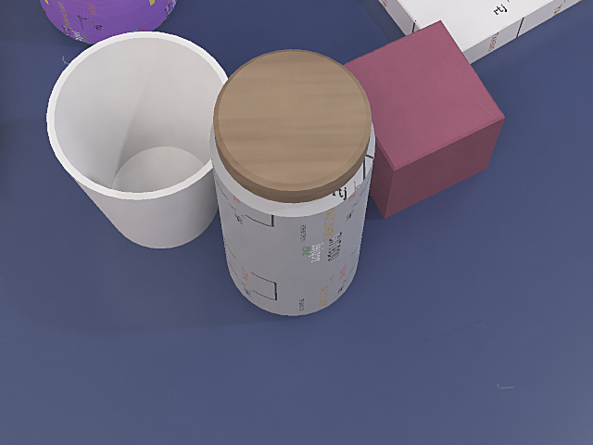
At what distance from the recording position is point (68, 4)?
55.4 cm

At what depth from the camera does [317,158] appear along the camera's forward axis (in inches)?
15.97

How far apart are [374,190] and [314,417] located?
111 mm

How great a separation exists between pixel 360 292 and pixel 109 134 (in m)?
0.139

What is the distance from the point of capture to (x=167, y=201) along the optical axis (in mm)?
473

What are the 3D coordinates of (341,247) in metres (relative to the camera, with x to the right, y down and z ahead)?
(0.018, 0.010, 0.469)

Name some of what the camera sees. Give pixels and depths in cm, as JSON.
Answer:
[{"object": "jar", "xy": [292, 178], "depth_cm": 40.3}, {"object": "block", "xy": [424, 117], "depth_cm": 51.1}]

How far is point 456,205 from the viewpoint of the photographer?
1.828ft

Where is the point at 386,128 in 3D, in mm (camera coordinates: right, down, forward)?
(40, -42, 509)

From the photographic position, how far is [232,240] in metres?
0.476

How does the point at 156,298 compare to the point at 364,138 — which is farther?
the point at 156,298

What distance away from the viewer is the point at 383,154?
1.661 feet

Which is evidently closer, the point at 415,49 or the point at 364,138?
the point at 364,138

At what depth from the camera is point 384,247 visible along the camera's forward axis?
21.62 inches

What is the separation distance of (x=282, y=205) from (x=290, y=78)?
0.046 meters

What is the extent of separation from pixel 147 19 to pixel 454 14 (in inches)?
6.05

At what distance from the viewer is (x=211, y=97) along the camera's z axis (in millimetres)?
506

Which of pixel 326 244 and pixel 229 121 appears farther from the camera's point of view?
pixel 326 244
